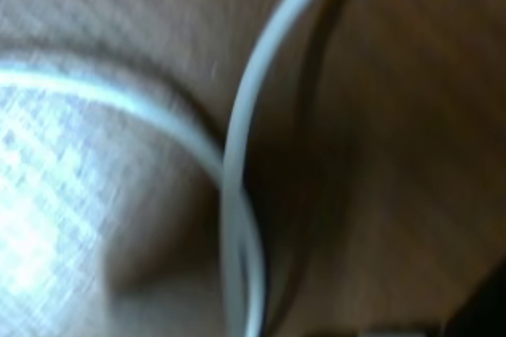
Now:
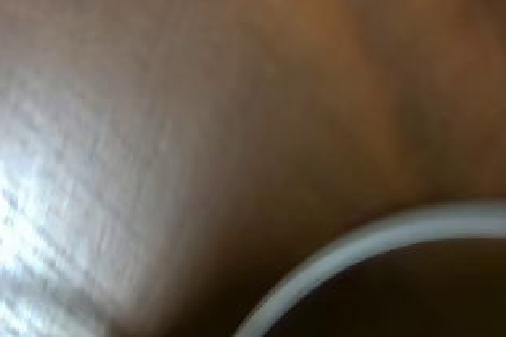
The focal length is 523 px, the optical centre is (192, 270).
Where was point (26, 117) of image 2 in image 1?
out of view
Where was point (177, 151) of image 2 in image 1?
out of view
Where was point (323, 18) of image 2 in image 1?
out of view
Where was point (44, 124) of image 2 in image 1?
out of view
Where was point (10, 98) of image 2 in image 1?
out of view
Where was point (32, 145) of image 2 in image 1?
out of view
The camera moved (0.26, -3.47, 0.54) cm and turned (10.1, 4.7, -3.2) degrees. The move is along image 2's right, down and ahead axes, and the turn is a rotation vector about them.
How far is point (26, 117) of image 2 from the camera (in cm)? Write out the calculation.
Match in image 1: out of view, so can't triangulate
Estimated depth: about 8.7 cm
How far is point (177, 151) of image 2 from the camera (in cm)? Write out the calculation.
Match in image 1: out of view, so can't triangulate
Estimated depth: about 8.6 cm
